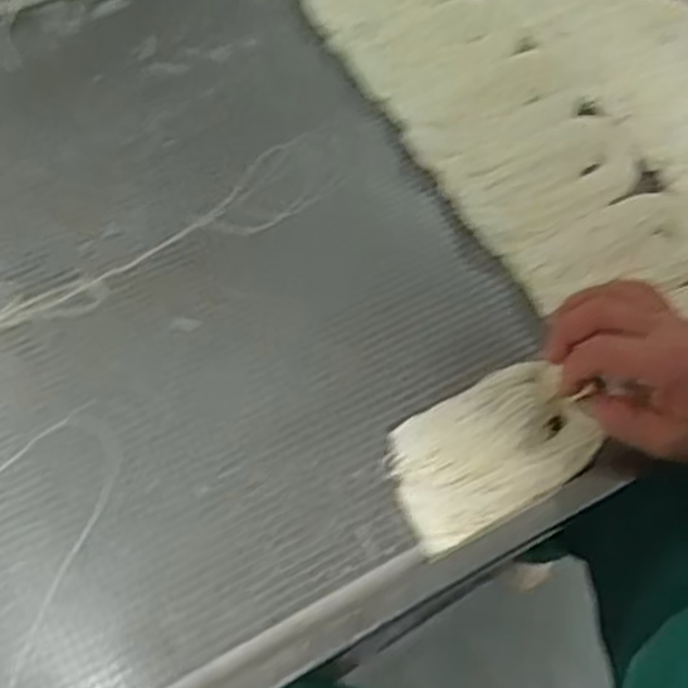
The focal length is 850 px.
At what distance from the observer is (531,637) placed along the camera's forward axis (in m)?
1.126

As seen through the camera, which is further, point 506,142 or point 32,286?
point 506,142

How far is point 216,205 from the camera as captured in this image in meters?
0.620

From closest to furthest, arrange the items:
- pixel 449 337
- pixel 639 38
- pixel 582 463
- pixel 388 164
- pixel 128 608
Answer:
pixel 128 608, pixel 582 463, pixel 449 337, pixel 388 164, pixel 639 38

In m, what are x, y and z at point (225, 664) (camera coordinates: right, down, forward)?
(-0.065, 0.177, 0.463)

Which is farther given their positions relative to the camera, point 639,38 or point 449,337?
point 639,38

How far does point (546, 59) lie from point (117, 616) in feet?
1.765

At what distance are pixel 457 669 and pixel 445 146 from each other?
2.433 feet

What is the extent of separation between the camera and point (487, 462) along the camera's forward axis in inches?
20.66

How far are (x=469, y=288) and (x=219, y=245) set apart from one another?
7.02 inches

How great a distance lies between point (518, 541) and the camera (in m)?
0.504

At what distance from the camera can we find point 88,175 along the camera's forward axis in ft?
2.106

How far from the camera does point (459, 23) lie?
0.741 metres

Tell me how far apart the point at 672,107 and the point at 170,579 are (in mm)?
532

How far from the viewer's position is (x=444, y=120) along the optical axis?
0.670 m

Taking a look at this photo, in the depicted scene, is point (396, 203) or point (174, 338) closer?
point (174, 338)

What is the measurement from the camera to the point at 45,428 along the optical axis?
0.522 m

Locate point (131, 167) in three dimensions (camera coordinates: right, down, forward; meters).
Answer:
(-0.159, -0.132, 0.641)

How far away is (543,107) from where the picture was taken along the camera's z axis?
2.249ft

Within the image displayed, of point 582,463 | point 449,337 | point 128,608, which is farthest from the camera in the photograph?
point 449,337

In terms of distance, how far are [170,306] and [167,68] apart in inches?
9.18

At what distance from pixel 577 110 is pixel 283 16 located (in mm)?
255

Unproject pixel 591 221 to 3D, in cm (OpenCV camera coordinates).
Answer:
(18.1, -8.9, 63.3)
